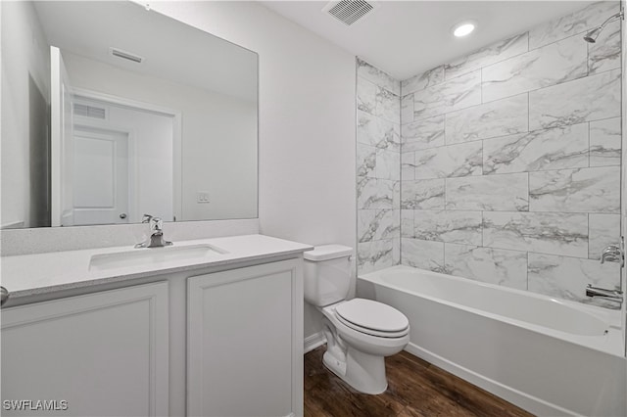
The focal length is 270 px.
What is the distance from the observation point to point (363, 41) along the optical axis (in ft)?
7.08

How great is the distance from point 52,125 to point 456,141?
2720 millimetres

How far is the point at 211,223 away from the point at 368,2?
1.71m

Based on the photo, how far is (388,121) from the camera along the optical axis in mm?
2701

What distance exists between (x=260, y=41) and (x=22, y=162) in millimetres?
1411

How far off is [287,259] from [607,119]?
2.17 metres

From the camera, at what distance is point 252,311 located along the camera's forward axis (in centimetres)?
111

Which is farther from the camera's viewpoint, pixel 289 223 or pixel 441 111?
pixel 441 111

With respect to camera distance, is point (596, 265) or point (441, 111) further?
point (441, 111)

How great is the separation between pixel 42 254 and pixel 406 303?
7.06 ft

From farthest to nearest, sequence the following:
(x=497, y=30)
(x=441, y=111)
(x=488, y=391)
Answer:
(x=441, y=111)
(x=497, y=30)
(x=488, y=391)

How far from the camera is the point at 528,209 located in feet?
6.59

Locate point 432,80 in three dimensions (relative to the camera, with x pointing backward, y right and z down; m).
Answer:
(-2.57, 1.14, -1.23)

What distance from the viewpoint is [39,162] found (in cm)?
113

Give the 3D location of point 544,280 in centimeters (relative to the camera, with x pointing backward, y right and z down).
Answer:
(-194, 167, 52)

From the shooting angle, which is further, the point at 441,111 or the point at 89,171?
the point at 441,111

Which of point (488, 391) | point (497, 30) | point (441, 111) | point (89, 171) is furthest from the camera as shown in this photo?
point (441, 111)

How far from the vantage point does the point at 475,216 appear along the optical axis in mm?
2285

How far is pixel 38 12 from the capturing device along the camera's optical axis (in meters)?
1.14

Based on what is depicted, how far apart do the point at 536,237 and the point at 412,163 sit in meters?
1.19

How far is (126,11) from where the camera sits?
1.33 meters

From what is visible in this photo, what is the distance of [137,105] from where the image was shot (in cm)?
137

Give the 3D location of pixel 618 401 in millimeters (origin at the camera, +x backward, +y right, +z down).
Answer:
(-1246, 1418, 899)
